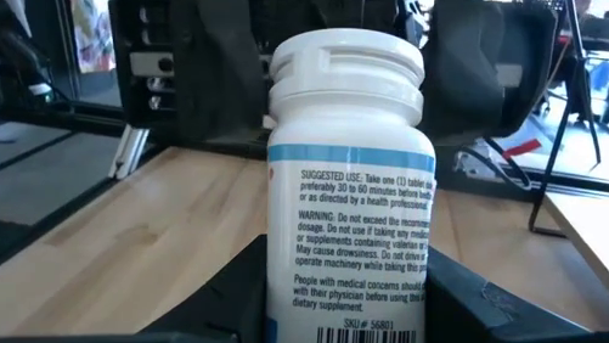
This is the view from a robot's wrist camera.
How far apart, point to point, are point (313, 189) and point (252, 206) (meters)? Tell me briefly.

I'd say 0.355 meters.

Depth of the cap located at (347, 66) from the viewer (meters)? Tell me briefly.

Approximately 0.079 meters.

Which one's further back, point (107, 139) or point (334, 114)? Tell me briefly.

That's point (107, 139).

